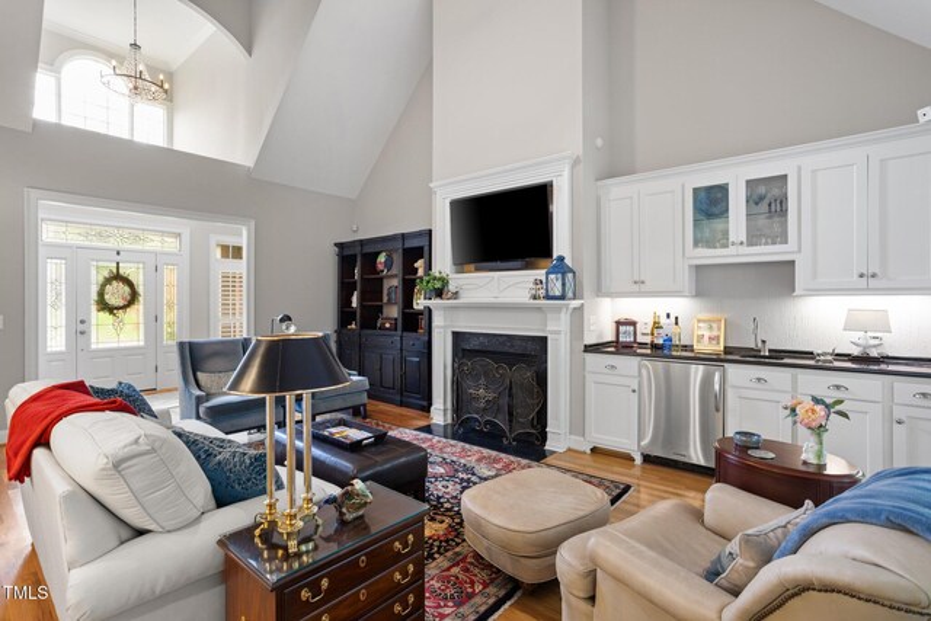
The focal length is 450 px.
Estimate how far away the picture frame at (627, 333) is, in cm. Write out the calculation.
Edges: (625, 318), (625, 347)
Physical size ~ 28.2 cm
Size in pixels = 347 - 318 = 29 px
Depth = focal length * physical size / size in pixels = 450 * 28.2 / 29 = 437.6 cm
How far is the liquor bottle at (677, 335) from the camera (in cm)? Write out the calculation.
Edges: (677, 315), (677, 350)
Physical size ~ 32.0 cm
Size in pixels = 350 - 315 = 35 px
Depth = focal length * physical size / size in pixels = 450 * 32.0 / 35 = 411.4 cm
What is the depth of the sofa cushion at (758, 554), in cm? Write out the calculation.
Edges: (807, 500), (721, 589)
Physical size ~ 34.3 cm
Size in pixels = sqrt((807 - 721)**2 + (589 - 500)**2) = 124 px
Depth = focal length * physical size / size in pixels = 450 * 34.3 / 124 = 124.5 cm
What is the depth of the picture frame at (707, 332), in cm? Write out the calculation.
Edges: (709, 315), (709, 353)
Physical size ~ 33.1 cm
Size in pixels = 353 - 315 = 38 px
Depth = focal length * physical size / size in pixels = 450 * 33.1 / 38 = 392.0 cm
